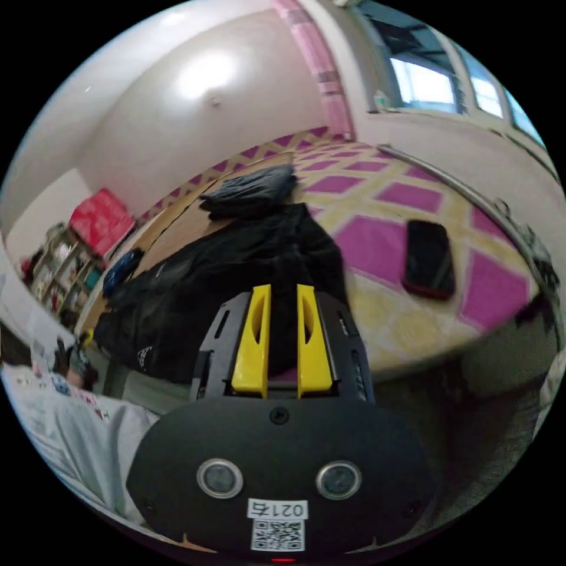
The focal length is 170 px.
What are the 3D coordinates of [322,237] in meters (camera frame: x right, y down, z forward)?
(0.081, -0.104, 0.335)

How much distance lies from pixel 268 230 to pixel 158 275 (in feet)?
1.556

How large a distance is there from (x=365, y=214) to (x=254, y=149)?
203.8 centimetres

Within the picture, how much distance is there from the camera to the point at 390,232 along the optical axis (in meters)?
0.306

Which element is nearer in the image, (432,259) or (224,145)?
(432,259)

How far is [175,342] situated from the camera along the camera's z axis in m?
0.288

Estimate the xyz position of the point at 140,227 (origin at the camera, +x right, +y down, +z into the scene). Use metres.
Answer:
(-2.778, -1.152, 2.384)

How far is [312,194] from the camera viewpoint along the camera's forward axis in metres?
0.539

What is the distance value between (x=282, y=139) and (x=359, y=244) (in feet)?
6.854

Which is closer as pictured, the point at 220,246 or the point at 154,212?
the point at 220,246

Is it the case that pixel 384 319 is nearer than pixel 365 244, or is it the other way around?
pixel 384 319

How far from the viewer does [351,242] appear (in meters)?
0.325

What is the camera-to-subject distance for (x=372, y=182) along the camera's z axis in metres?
0.487

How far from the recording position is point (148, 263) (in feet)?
2.346

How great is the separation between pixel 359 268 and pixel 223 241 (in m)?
0.402

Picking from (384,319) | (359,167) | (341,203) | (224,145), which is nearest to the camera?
(384,319)

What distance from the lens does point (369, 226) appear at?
0.339m

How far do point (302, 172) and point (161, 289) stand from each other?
34.43 inches

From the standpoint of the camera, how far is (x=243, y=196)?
511 mm

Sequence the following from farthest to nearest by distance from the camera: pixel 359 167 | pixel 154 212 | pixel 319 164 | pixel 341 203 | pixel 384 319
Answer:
pixel 154 212 → pixel 319 164 → pixel 359 167 → pixel 341 203 → pixel 384 319

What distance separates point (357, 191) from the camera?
1.521ft

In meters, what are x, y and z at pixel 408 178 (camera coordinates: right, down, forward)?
(0.472, -0.414, 0.446)

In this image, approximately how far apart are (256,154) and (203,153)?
2.391 feet
